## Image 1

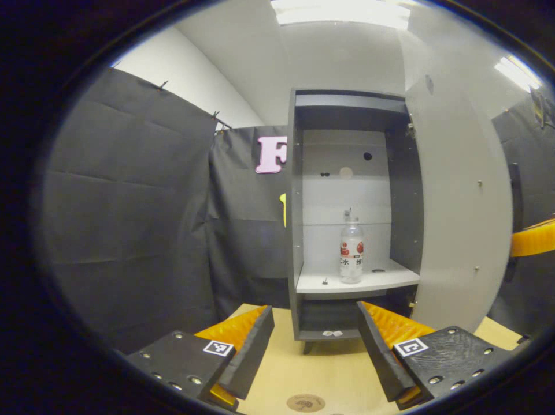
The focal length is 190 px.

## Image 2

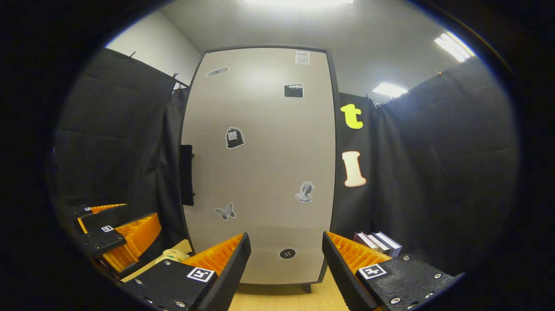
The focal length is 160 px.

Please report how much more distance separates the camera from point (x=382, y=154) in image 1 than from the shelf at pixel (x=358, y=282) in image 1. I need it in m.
My estimate is 0.221 m.
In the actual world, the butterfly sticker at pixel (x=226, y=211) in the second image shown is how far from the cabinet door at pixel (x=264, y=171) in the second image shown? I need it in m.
They're about 0.121 m apart.
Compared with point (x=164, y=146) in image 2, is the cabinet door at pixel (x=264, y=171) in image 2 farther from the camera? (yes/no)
No.
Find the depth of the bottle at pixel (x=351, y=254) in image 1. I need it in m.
Close to 0.427 m.
